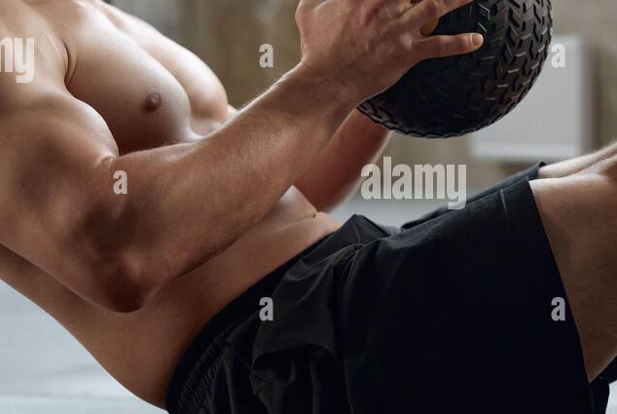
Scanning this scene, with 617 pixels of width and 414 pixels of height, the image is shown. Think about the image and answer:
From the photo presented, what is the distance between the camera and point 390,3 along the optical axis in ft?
4.04

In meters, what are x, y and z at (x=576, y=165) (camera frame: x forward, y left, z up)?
(1.57, -0.40, 0.06)

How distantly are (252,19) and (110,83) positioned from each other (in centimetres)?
575

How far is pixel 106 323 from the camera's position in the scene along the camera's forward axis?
1464mm

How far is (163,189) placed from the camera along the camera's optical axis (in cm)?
118

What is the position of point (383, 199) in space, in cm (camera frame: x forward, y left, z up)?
(693, -49, 5)

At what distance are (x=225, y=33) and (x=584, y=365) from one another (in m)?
6.41

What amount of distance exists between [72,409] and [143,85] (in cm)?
89

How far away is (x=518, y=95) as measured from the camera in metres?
1.42

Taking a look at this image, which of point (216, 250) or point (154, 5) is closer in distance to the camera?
point (216, 250)

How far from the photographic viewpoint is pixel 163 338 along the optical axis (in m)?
1.45

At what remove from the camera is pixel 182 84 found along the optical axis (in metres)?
1.64

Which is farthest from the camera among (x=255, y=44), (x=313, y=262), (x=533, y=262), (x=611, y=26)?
(x=255, y=44)

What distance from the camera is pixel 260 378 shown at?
1.30 meters

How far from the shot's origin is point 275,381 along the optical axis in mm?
1283

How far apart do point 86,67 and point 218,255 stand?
0.31 meters

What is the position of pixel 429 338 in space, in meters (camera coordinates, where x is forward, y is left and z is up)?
(1.17, -0.13, -0.14)

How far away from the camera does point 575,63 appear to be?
570 centimetres

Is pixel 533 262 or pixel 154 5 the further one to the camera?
pixel 154 5

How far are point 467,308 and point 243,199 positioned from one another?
0.27 meters

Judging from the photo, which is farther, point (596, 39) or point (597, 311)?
point (596, 39)

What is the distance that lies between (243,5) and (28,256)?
6088mm

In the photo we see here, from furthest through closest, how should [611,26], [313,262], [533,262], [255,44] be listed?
[255,44]
[611,26]
[313,262]
[533,262]
